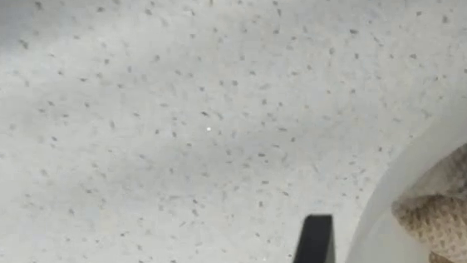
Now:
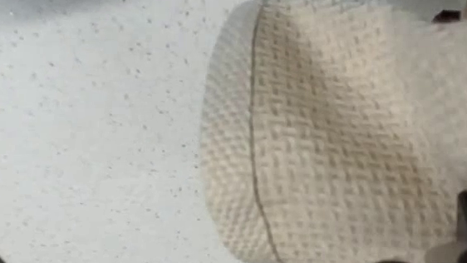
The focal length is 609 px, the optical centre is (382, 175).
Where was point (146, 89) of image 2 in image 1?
[67, 162]
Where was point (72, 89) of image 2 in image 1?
out of view
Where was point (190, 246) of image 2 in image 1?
out of view
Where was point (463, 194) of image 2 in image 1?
moved
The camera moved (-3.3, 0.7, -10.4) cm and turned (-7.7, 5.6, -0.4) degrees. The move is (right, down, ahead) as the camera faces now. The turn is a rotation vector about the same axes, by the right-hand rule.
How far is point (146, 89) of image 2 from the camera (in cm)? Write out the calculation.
Match in image 1: (67, 162)
Lens distortion: small
With the camera's turn undone = (67, 162) rotated by (7.7, -5.6, 0.4) degrees = (-17, 73)
Shift in x = -17 - 146 = -163 px
Pixels from centre = -17 - 382 = -399 px
Depth = (focal length * move right - pixels from centre * move ahead) / shift = (609 * (-3.3) - (-399) * (-10.4)) / (-163) = (-2009.7 - 4149.6) / (-163) = -6159.3 / (-163) = 37.8 cm
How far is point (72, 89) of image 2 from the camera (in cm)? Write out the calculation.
Match in image 1: out of view, so can't triangulate
Depth: about 37.4 cm
